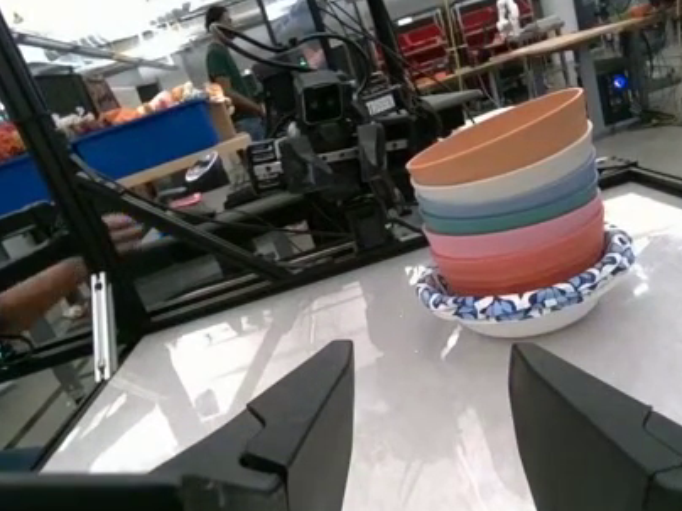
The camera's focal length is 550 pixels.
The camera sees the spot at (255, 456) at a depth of 62 mm.
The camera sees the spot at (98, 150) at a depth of 2621 mm.
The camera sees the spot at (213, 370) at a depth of 633 mm.
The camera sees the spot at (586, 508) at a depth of 69 mm.
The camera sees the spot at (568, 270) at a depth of 429 mm.
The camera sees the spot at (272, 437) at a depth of 67 mm.
